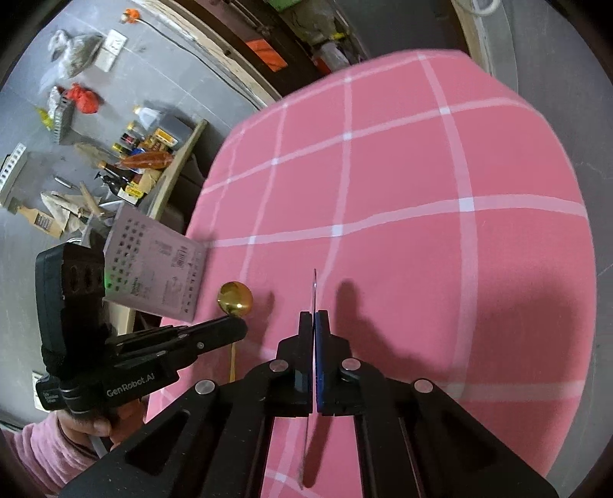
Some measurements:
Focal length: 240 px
Which one is closer up, the spot at pixel (220, 302) or the spot at pixel (227, 394)? Tell me briefly. Answer: The spot at pixel (227, 394) sits closer.
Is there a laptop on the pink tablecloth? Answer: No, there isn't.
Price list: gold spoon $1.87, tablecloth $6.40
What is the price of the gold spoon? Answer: $1.87
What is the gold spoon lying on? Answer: The pink checked tablecloth
Which object, the table at pixel (396, 166) or the spot at pixel (179, 141), has more distance to the camera? Tell me briefly. Answer: The spot at pixel (179, 141) lies farther out.
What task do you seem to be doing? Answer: Handling the cutlery on a table with a hand-held gripper.
